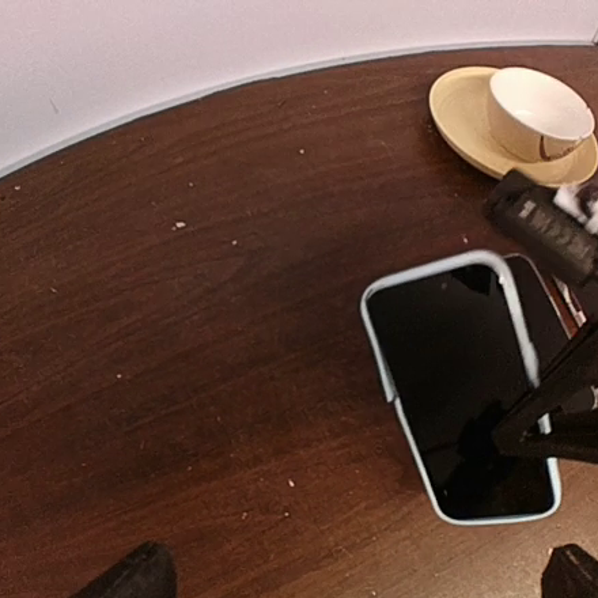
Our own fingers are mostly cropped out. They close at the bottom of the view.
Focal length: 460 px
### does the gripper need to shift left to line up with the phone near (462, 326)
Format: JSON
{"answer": false}

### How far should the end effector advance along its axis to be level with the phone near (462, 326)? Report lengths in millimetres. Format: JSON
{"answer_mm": 138}

